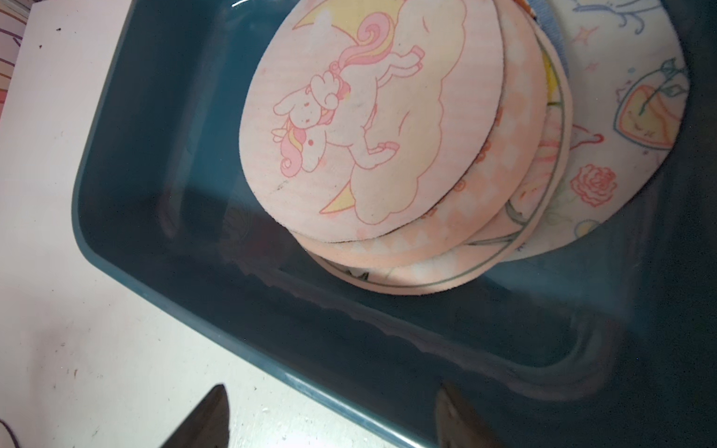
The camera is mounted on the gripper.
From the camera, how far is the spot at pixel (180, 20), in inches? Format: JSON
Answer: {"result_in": 9.7}
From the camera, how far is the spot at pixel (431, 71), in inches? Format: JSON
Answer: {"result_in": 7.1}
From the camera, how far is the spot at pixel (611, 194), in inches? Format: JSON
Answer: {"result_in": 6.6}
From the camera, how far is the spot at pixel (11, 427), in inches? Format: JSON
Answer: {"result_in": 11.6}
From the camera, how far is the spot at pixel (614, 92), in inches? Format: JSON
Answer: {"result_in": 6.7}
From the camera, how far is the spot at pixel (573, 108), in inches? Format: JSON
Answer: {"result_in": 7.0}
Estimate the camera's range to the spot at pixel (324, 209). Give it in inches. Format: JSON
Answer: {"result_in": 7.4}
